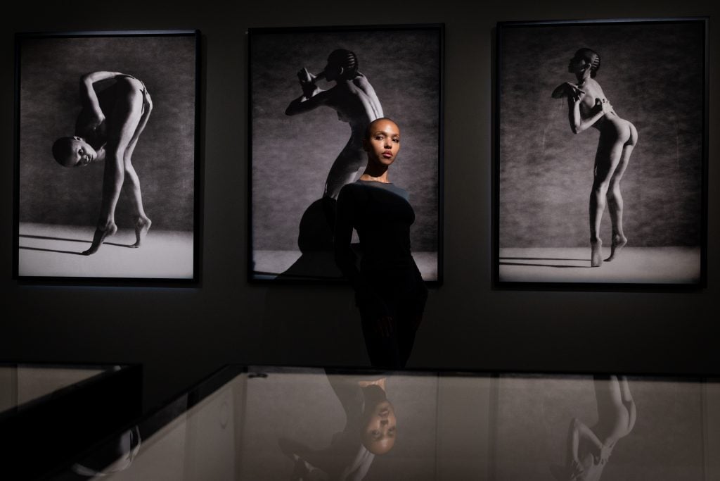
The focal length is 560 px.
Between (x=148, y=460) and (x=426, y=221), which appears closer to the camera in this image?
(x=148, y=460)

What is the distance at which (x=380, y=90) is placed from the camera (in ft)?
10.4

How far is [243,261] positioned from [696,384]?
254 cm

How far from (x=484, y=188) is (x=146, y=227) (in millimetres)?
1978

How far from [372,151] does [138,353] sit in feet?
6.59

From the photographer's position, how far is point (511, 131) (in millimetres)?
3104

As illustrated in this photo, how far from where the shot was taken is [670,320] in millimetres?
3066

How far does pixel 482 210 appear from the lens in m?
3.13

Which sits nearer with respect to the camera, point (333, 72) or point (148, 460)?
point (148, 460)

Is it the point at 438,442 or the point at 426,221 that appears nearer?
the point at 438,442

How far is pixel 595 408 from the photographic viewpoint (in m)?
1.00

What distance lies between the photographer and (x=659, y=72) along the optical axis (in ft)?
9.98

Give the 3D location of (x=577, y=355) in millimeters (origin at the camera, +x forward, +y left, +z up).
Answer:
(3107, -1217, -641)

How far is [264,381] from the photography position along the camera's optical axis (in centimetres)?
115

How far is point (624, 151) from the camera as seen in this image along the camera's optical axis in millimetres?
3051

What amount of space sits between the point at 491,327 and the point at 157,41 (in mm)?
2555

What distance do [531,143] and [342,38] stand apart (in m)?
1.23

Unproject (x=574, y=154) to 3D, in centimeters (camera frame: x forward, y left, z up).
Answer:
(308, -119, 48)

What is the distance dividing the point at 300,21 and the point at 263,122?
0.64 meters

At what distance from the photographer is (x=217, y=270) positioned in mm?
3268

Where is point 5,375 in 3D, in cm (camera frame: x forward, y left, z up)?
(132, 84, -32)
